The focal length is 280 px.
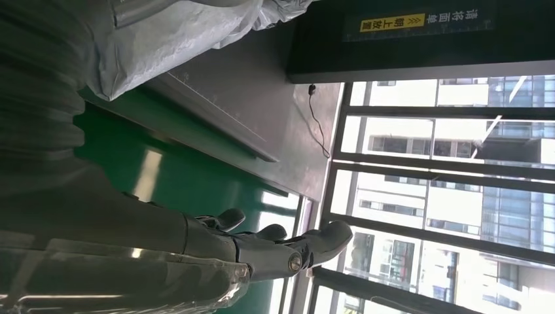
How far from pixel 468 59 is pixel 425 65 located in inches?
2.13

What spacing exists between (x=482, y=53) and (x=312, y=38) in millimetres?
260

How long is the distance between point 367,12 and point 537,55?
0.240 m

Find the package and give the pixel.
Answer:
(190, 33)

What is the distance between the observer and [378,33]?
45.2 centimetres

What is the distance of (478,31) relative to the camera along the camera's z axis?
0.386m

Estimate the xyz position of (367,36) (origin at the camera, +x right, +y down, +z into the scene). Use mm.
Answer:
(149, -204, 459)

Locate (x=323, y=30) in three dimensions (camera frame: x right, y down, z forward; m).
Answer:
(0.084, -0.231, 0.498)

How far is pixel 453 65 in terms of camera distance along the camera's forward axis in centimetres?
39.4

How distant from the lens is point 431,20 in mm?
419

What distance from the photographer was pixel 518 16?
1.211 ft

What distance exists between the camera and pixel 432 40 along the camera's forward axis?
412mm

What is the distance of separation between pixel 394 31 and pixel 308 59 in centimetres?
14.3

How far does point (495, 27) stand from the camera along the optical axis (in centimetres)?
37.8

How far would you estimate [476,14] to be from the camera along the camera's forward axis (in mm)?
393
